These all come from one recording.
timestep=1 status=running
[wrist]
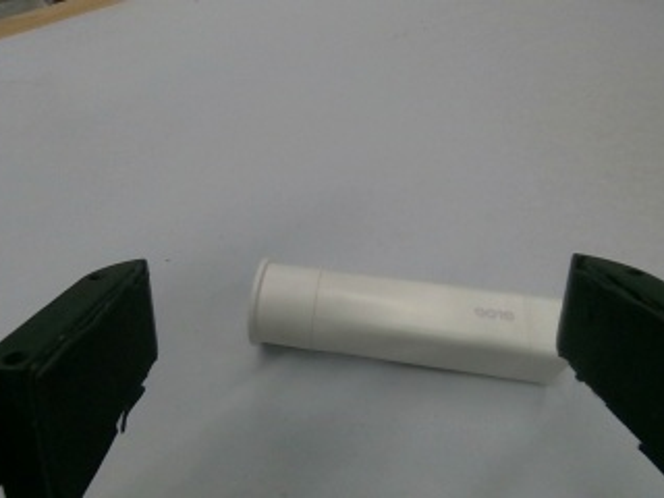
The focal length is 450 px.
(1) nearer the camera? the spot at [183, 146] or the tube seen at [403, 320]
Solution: Out of the spot at [183, 146] and the tube seen at [403, 320], closest to the camera is the tube seen at [403, 320].
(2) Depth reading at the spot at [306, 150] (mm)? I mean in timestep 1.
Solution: Relative to the camera, the spot at [306, 150] sits at a depth of 204 mm.
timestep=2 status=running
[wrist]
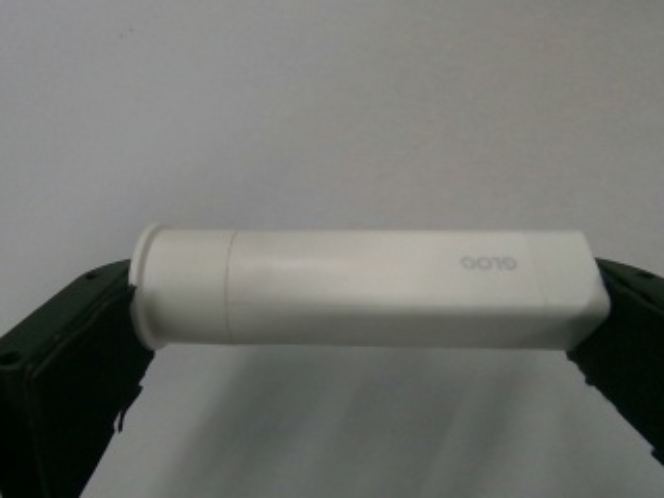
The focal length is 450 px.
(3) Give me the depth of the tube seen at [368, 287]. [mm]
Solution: The tube seen at [368, 287] has a depth from the camera of 76 mm.
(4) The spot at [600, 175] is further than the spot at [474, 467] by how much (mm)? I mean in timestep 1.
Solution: The extra depth of the spot at [600, 175] over the spot at [474, 467] is 72 mm.
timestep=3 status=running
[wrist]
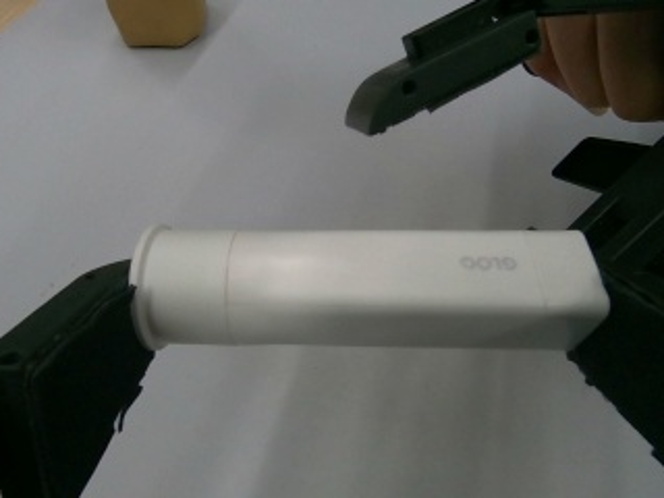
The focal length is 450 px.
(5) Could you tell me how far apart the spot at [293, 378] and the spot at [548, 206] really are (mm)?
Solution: The real-world distance between the spot at [293, 378] and the spot at [548, 206] is approximately 184 mm.
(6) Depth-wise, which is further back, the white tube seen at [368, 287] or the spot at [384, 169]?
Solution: Of the two, the white tube seen at [368, 287] and the spot at [384, 169], the farther is the spot at [384, 169].
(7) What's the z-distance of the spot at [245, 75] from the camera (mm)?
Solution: From where the picture was taken, the spot at [245, 75] is about 322 mm away.
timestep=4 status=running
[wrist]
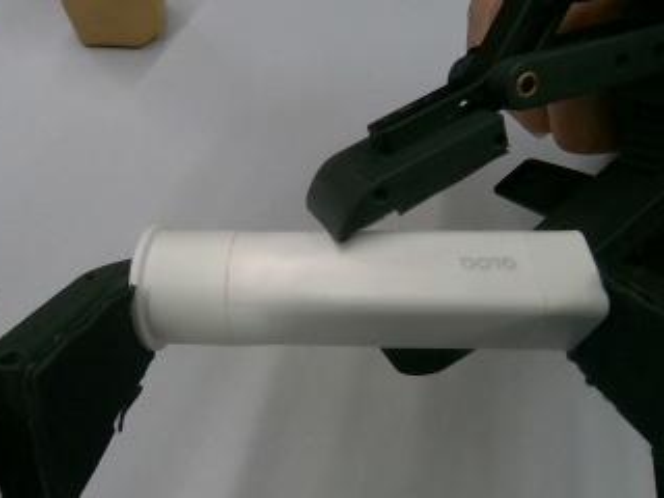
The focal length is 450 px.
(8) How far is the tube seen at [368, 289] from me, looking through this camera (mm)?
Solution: In camera coordinates, the tube seen at [368, 289] has a depth of 77 mm.
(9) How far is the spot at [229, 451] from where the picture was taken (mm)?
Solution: The distance between the lens and the spot at [229, 451] is 192 mm.
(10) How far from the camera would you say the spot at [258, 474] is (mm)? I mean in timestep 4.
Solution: Seen from the camera, the spot at [258, 474] lies at a depth of 189 mm.
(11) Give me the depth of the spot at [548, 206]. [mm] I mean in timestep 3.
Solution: In camera coordinates, the spot at [548, 206] has a depth of 277 mm.
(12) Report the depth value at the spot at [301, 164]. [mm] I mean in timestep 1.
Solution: The range from the camera to the spot at [301, 164] is 198 mm.
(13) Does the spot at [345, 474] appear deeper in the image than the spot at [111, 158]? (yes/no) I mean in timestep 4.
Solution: no
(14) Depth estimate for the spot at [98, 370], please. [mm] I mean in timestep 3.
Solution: Seen from the camera, the spot at [98, 370] lies at a depth of 67 mm.
